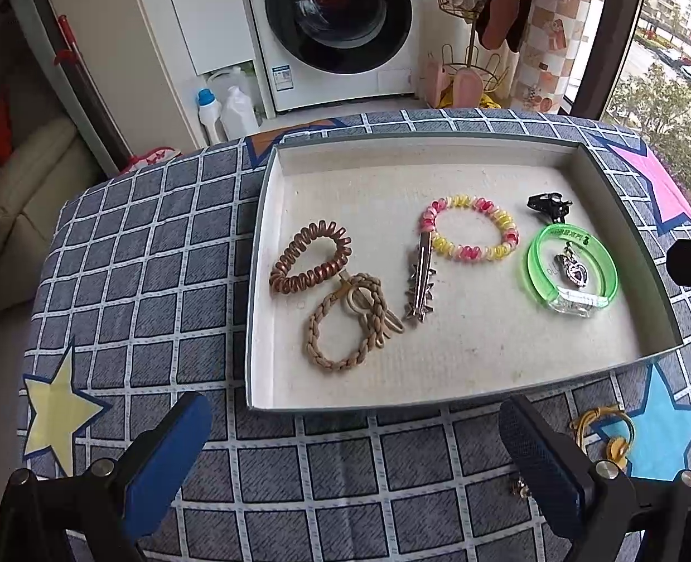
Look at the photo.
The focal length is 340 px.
Operator: Less than 0.1 m from the camera: is that where the point at (315, 428) is? (yes/no)
Robot: No
Operator: Distance, the point at (315, 428) to the point at (187, 263)?
Robot: 0.166 m
Operator: Is the point at (266, 103) in excess of 0.6 m from the lens? (yes/no)
Robot: Yes
